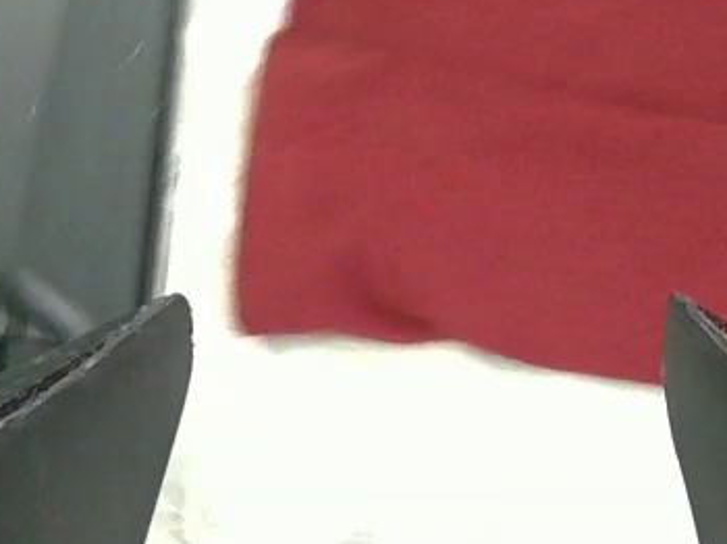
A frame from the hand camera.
[request] How far must the arm move sideways so the gripper is aligned with the maroon t-shirt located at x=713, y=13?
a: 0.08 metres right
b: 0.08 metres left
[reply] a
[request] Would the gripper still be short of the maroon t-shirt after advancing 0.25 metres in the direction it points?
a: Yes
b: No
[reply] b
